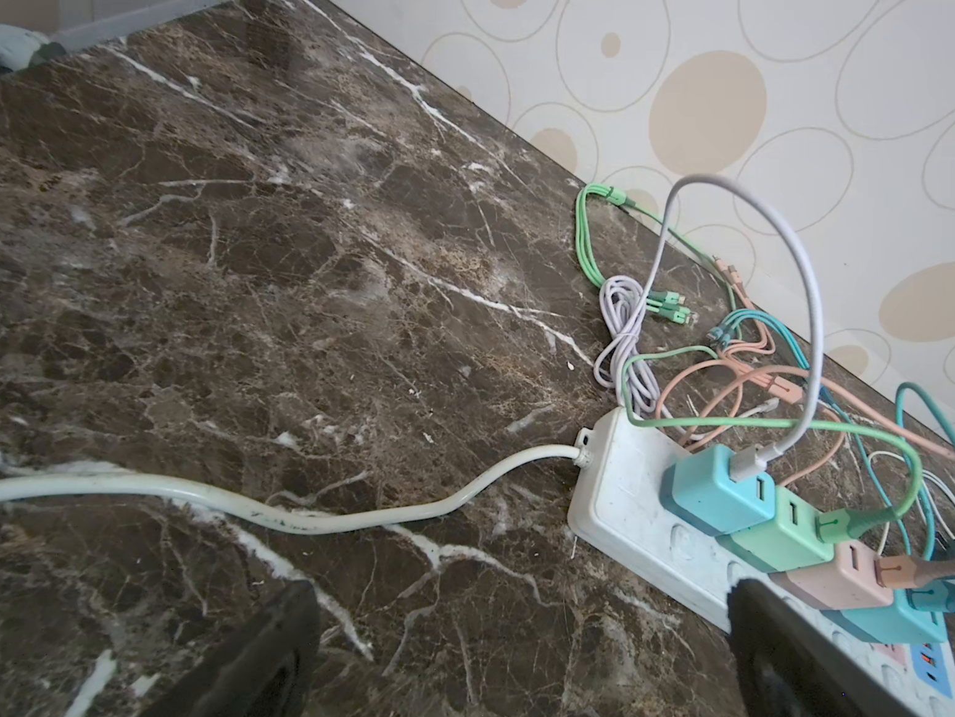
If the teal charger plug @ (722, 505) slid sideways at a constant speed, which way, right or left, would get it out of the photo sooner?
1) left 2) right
2

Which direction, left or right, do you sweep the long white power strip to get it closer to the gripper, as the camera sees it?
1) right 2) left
2

